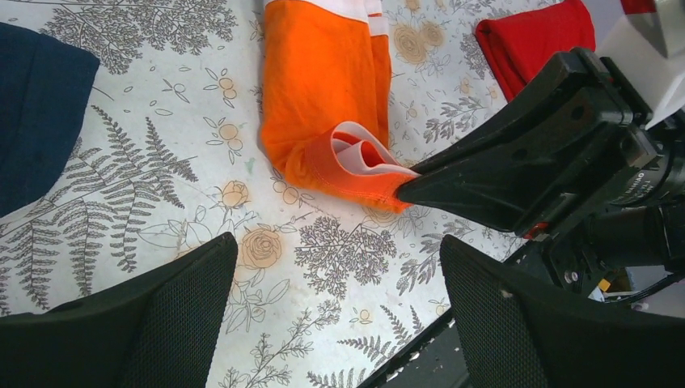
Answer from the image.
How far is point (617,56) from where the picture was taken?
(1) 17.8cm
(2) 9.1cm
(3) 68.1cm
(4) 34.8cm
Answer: 1
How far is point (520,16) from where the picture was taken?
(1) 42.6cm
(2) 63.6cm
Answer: 1
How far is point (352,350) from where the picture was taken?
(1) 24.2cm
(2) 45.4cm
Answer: 1
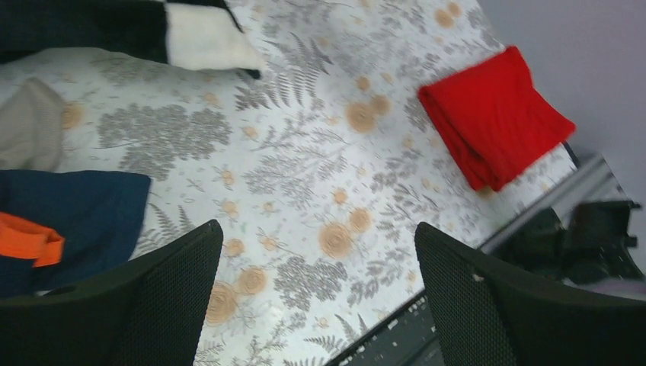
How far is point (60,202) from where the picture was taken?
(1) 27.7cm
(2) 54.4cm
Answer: 1
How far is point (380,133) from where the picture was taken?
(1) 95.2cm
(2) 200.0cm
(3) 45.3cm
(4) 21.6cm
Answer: 3
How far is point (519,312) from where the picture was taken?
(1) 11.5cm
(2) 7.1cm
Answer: 2
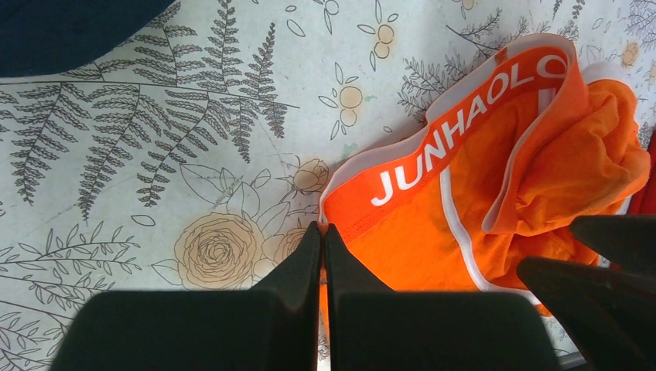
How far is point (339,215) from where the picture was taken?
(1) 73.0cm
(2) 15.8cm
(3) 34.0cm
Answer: 2
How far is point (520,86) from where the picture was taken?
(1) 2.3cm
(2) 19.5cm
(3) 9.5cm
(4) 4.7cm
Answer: 2
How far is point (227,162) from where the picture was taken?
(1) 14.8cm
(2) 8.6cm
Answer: 1
